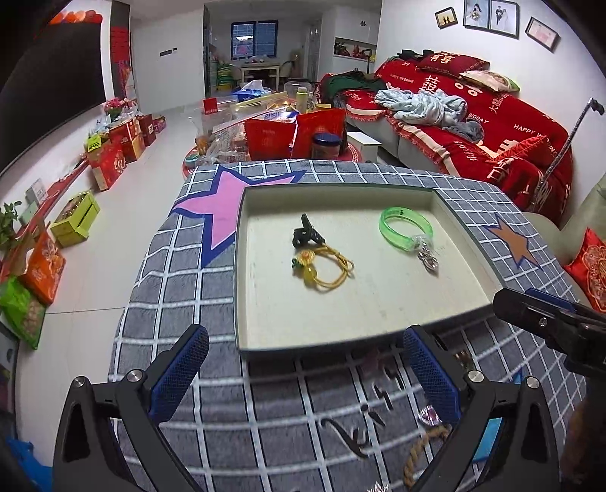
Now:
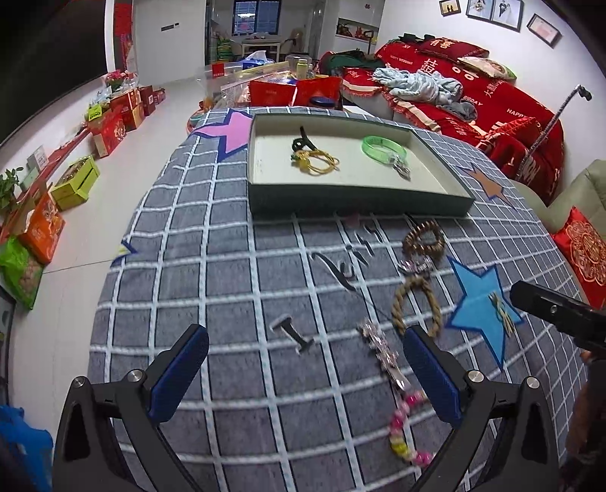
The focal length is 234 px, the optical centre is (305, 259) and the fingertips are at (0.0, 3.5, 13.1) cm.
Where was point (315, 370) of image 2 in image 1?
out of view
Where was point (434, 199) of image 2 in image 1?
[467, 315]
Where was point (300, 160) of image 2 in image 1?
[304, 269]
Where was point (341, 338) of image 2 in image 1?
out of view
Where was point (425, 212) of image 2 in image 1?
[454, 325]
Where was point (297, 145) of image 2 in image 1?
[299, 240]
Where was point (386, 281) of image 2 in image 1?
[402, 438]
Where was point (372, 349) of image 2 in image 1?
out of view
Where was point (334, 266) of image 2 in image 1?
[346, 434]
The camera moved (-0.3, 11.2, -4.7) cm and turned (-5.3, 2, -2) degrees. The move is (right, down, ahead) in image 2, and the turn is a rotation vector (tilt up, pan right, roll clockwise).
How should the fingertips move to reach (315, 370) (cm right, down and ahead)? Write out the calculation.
Match in image 1: out of view, so can't triangulate
Depth by eye ≈ 14.5 cm
Right of the camera ≈ 0.7 cm
Down from the camera ≈ 7.5 cm
From the fingertips = (right, down, depth) − fingertips = (0.7, 7.5, 14.5) − (0.0, 3.5, 13.1) = (0.7, 4.0, 1.4) cm
Is that point where the fingertips would close? no
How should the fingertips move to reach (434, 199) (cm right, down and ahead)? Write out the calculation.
Match in image 1: (467, 315)
Lens distortion: too large to triangulate
Depth by eye ≈ 23.9 cm
Right of the camera ≈ 15.1 cm
Down from the camera ≈ -7.0 cm
From the fingertips = (right, down, depth) − fingertips = (15.1, -7.0, 23.9) − (0.0, 3.5, 13.1) = (15.1, -10.5, 10.8) cm
Is that point where the fingertips would close? no
